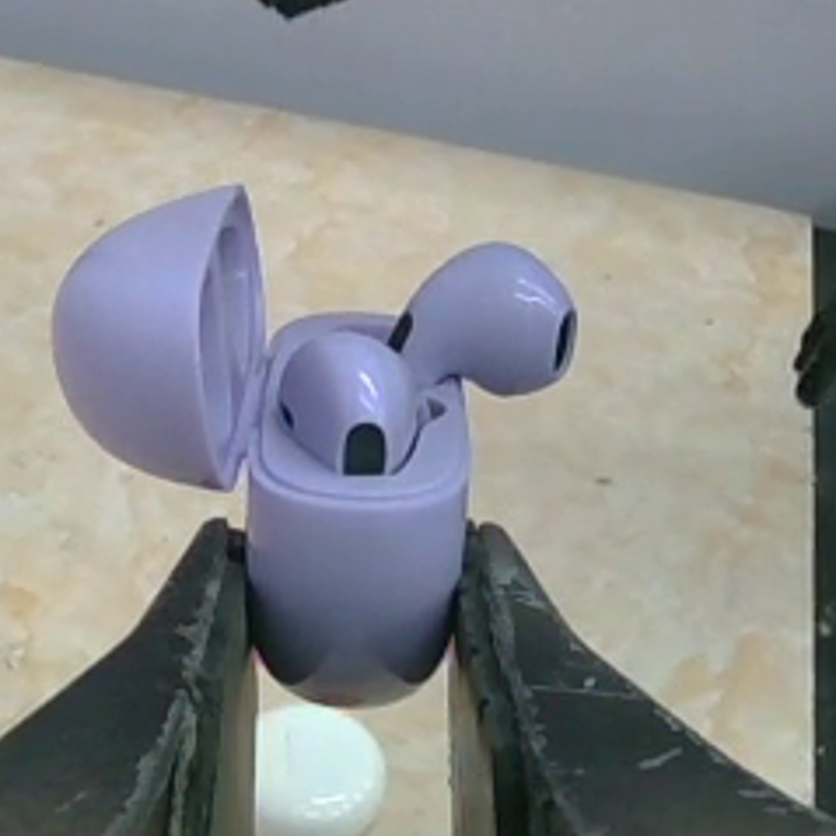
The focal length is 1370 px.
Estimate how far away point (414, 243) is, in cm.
70.8
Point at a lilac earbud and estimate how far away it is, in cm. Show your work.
Position in the image: (487, 320)
Edge pixels: (441, 266), (531, 390)
Size in the image = sqrt((531 - 441)^2 + (390 - 266)^2) = 153 px
Physical size ≈ 1.4 cm
Distance from the camera = focal length * physical size / size in the image = 1370 * 1.4 / 153 = 12.5 cm
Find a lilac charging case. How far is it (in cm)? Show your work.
Position in the image: (169, 372)
Edge pixels: (129, 220), (447, 637)
Size in the image = sqrt((447 - 129)^2 + (637 - 220)^2) = 524 px
Physical size ≈ 4.7 cm
Distance from the camera = focal length * physical size / size in the image = 1370 * 4.7 / 524 = 12.3 cm
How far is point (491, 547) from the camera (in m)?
0.14
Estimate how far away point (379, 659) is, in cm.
12.2
